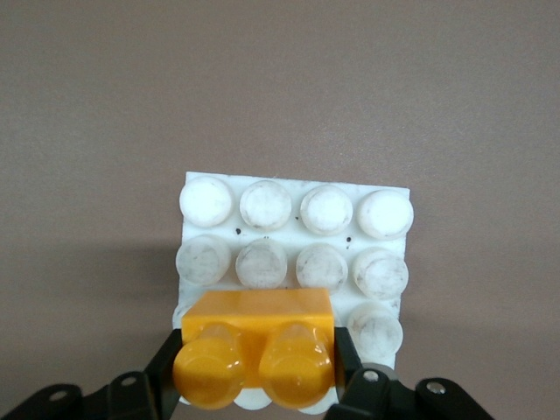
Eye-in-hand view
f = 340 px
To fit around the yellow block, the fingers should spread 5.8cm.
